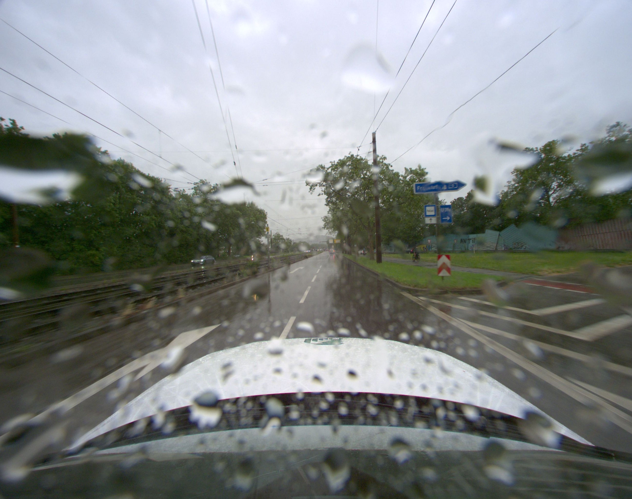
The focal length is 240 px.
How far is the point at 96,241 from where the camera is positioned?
87.8 feet

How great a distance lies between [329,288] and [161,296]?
236 inches

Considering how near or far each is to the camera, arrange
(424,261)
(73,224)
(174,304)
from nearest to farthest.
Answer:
(174,304)
(424,261)
(73,224)

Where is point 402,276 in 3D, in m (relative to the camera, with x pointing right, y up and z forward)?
(3.68, -1.24, 10.59)

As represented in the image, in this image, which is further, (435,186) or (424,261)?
(435,186)

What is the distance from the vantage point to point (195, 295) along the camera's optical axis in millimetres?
7704

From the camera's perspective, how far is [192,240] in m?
44.0

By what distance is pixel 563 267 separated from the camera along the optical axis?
13910mm

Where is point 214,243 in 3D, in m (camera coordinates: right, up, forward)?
(-23.90, 1.05, 53.22)

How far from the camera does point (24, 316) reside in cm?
574

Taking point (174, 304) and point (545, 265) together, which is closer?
point (174, 304)

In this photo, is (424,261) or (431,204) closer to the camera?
(424,261)

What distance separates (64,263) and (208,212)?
30671 mm

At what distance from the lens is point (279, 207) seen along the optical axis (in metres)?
18.9

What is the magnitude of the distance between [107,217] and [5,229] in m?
8.05

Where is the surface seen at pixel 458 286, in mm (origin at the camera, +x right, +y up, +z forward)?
(4547, -1253, 7789)

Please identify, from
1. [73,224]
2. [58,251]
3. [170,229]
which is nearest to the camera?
[58,251]

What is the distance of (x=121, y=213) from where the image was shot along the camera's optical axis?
29758 mm

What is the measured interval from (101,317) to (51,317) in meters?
1.68

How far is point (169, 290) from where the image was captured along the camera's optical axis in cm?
1032

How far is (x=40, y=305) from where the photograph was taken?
24.2 ft

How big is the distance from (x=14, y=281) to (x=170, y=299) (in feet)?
78.3

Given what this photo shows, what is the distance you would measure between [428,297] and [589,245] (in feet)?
148
